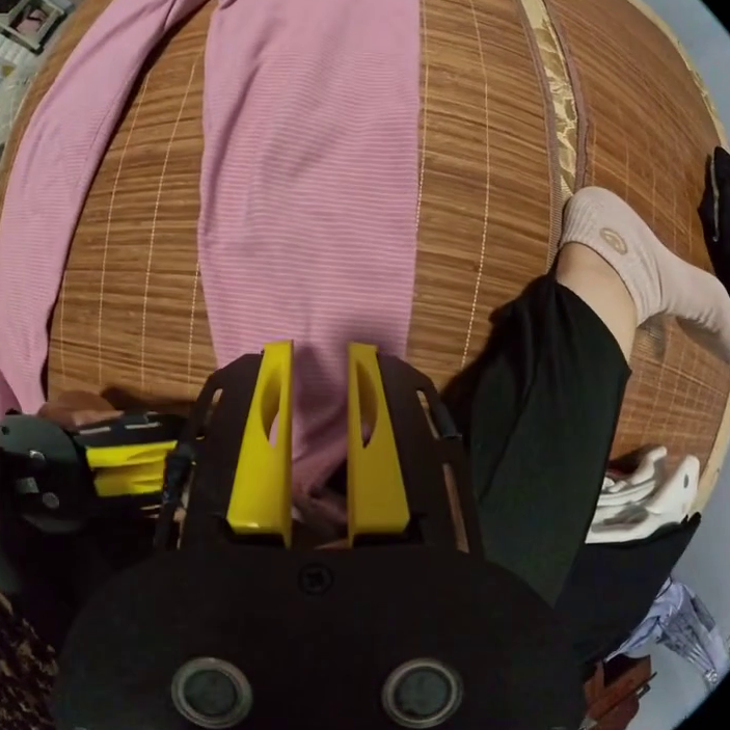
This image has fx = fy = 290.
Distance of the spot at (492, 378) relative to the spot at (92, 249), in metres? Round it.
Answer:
It's about 0.42 m.
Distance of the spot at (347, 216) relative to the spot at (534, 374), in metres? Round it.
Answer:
It's about 0.20 m.
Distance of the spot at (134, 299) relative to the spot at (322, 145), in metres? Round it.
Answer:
It's about 0.25 m.
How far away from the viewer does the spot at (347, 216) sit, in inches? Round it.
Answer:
9 in from the camera.
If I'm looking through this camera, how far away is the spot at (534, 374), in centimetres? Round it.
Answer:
I'd estimate 18 cm.
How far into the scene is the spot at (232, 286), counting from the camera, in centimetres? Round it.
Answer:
It's 24 cm away.
